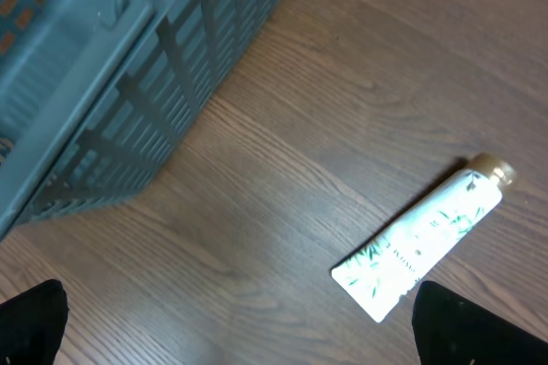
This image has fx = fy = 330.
- In the eye-in-hand camera, how far vertically is the grey basket located at [58, 106] from the gripper's approach line? (in cm) Use signs: + is up.
= 4.0
- distance gripper fingertips→the gold cap located at [489, 165]? (in cm)
= 37.2
- Right or left: which way to slide the gripper toward the grey basket located at [58, 106]?
= left
